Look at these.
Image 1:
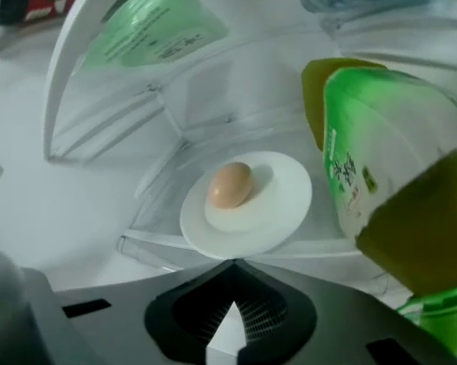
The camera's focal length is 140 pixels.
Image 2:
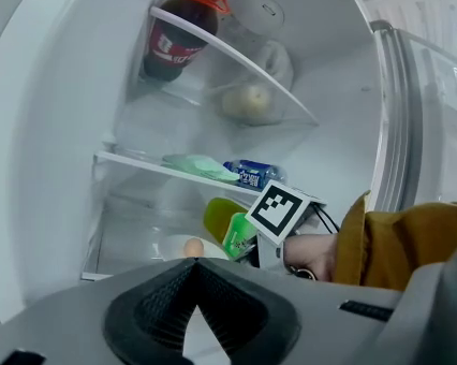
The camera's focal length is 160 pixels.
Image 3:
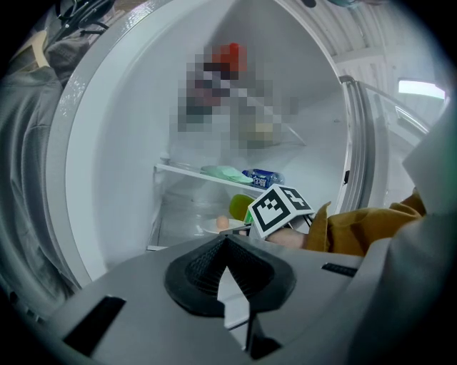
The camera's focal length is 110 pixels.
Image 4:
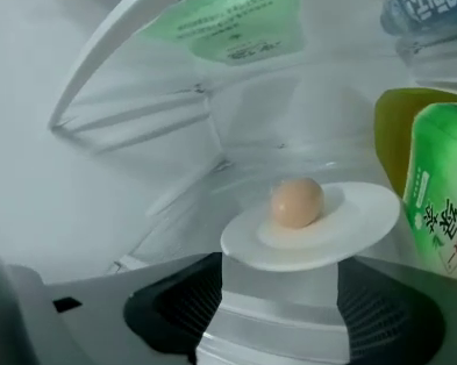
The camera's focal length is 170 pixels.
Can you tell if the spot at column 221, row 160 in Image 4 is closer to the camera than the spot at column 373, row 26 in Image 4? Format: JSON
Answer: {"answer": false}
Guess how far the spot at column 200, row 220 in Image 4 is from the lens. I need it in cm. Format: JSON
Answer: {"answer_cm": 28.4}
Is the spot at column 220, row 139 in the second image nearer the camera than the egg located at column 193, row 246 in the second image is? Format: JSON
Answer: {"answer": false}
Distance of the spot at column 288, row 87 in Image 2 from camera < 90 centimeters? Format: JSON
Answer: {"answer": true}
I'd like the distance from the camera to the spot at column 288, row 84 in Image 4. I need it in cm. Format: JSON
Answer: {"answer_cm": 26.4}
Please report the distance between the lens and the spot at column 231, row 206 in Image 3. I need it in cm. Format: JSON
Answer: {"answer_cm": 49.6}
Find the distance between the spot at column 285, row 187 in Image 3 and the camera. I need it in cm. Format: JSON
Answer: {"answer_cm": 17.8}
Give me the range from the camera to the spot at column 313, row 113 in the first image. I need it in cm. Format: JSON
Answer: {"answer_cm": 16.0}
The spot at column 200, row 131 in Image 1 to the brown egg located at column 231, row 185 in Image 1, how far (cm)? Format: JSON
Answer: {"answer_cm": 26.4}
